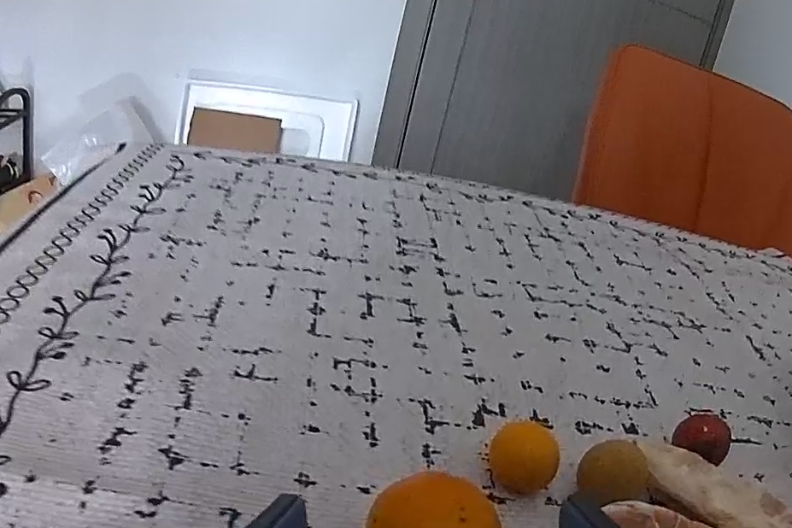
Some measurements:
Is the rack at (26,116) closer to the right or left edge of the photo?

left

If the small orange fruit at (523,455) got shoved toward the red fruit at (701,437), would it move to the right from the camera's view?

yes

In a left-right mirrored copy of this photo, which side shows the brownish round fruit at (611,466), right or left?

left

